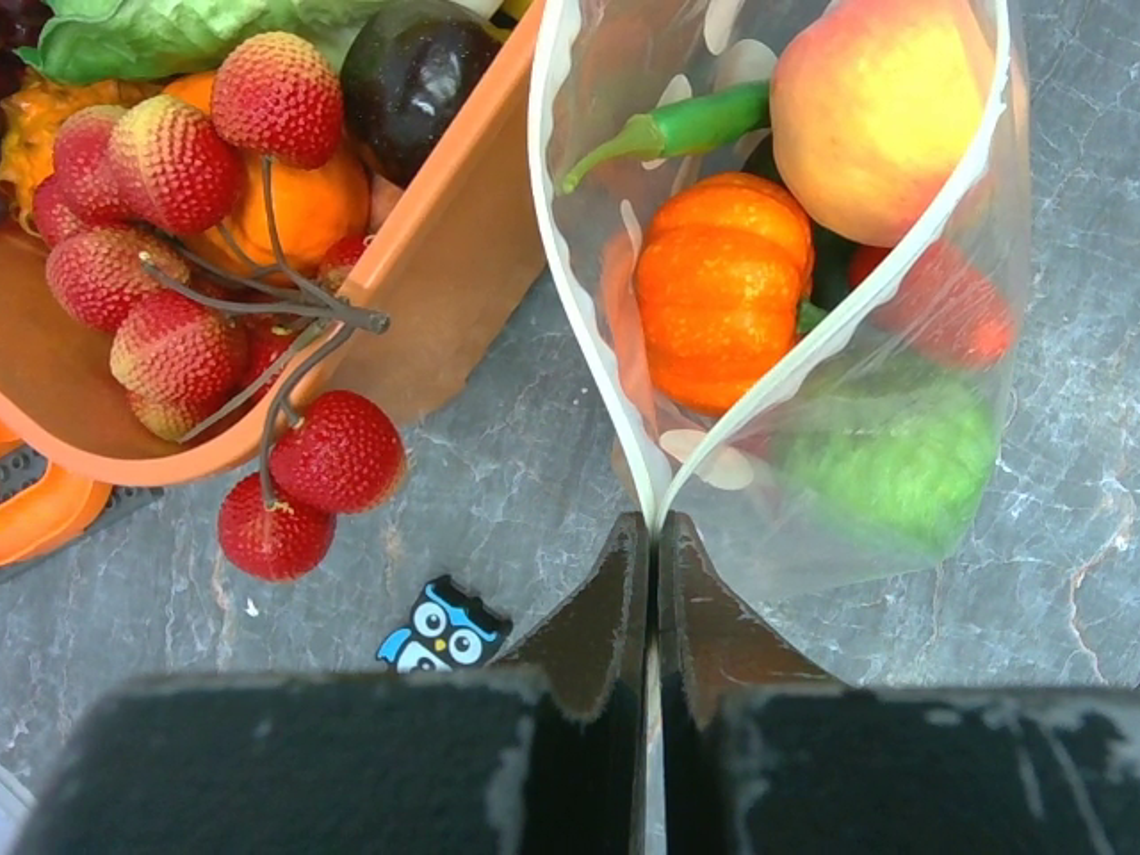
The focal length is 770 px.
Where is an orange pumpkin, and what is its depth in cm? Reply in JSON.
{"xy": [729, 257], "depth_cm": 23.4}
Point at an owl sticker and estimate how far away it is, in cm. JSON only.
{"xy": [451, 636], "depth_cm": 38.9}
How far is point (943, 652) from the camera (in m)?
0.361
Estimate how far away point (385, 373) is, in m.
0.292
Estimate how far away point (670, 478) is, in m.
0.144
